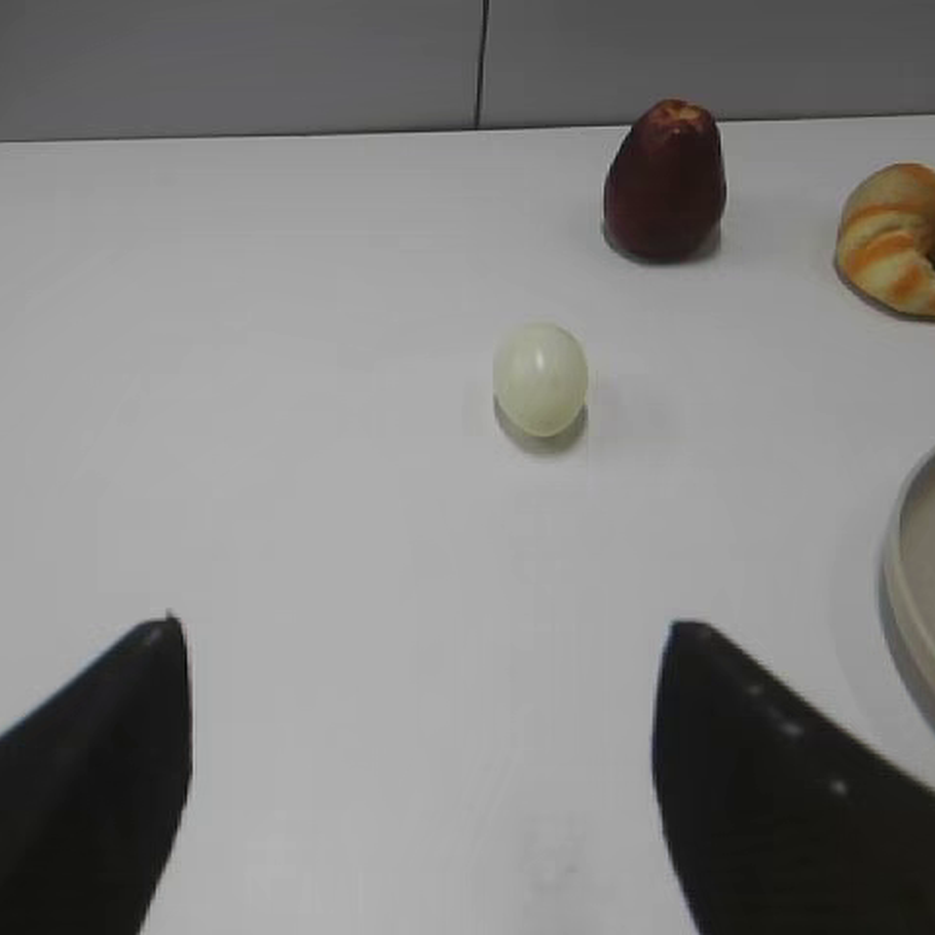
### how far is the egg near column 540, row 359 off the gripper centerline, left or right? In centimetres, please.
Right: 6.1 cm

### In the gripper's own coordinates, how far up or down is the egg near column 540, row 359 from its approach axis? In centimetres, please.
Down: 5.4 cm

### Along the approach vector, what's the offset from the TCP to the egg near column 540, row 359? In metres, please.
0.328 m

